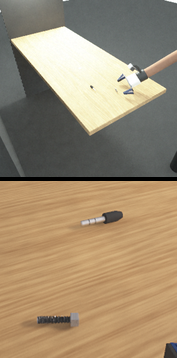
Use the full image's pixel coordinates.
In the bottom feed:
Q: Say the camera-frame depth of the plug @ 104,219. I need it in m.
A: roughly 0.221 metres
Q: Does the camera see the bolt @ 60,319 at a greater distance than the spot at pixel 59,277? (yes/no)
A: no
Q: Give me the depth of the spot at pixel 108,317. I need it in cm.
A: roughly 14.7 centimetres
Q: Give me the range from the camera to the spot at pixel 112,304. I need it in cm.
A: roughly 15.5 centimetres
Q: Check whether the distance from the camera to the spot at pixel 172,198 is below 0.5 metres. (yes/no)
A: yes
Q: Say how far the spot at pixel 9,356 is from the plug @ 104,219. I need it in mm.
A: roughly 167 millimetres
